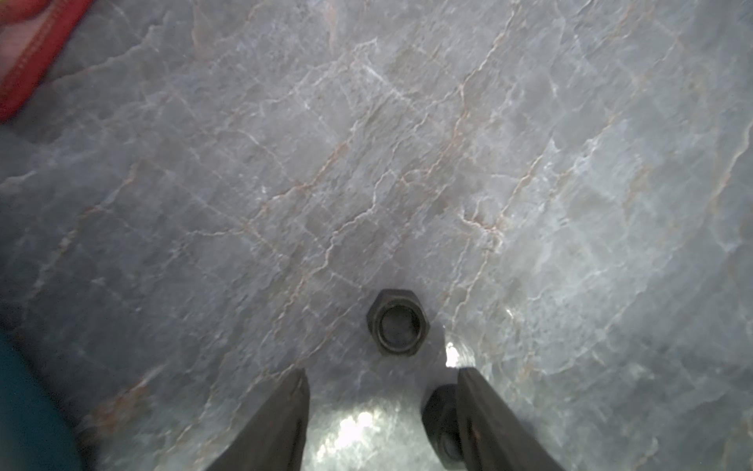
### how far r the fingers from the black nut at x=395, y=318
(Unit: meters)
0.022 metres.

